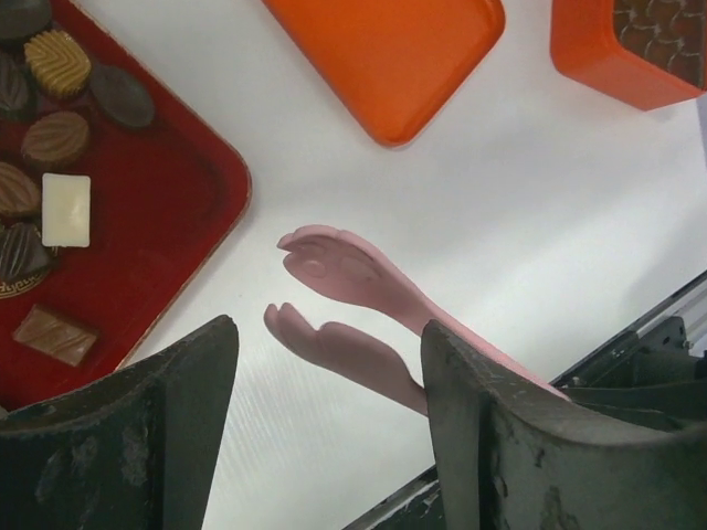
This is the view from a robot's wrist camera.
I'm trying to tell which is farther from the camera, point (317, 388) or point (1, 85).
Point (317, 388)
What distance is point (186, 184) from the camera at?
0.281 metres
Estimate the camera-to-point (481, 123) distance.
0.408 metres
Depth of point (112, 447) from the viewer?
0.069 metres
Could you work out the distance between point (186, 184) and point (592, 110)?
0.416 metres
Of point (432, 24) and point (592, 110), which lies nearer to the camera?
Point (432, 24)
